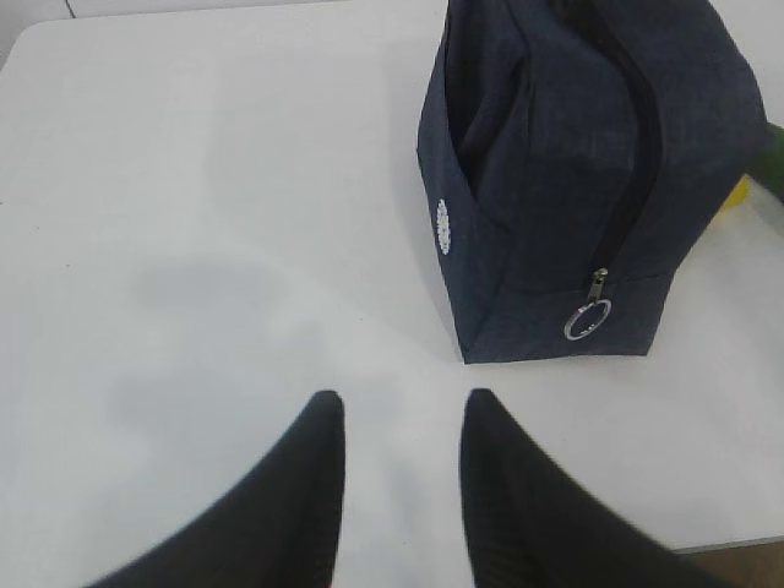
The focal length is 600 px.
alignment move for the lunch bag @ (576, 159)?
7.8 cm right and 2.4 cm up.
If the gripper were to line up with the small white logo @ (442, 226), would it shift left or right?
Right, that's it.
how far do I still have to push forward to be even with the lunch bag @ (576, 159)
16.5 cm or so.
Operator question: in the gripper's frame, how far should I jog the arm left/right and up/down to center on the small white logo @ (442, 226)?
Move 2.8 cm right and 3.6 cm down.
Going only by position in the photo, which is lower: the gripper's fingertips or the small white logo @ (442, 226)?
In the photo, the gripper's fingertips appear lower than the small white logo @ (442, 226).
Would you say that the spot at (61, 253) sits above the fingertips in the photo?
Yes.
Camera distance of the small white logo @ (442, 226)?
That's 38.1 cm.
